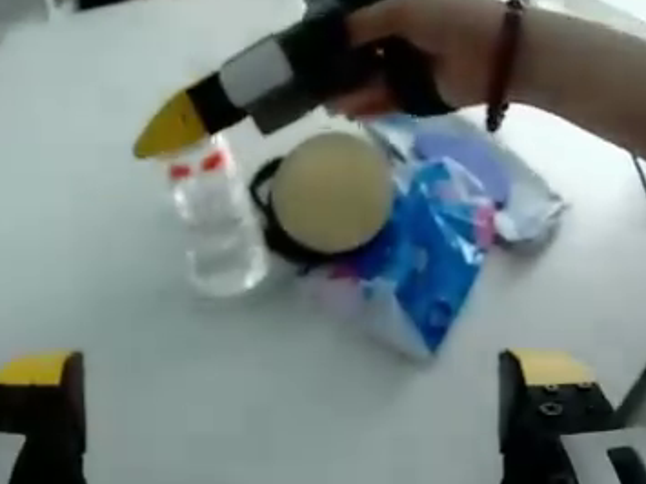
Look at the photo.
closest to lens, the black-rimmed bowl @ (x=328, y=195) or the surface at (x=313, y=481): The surface at (x=313, y=481)
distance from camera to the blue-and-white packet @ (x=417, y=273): 23.2 centimeters
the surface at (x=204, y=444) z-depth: 17.4 centimeters
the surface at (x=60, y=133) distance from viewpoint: 34.7 centimeters
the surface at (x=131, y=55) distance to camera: 50.3 centimeters
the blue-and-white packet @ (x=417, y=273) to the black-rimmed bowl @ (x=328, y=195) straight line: 7.2 centimeters
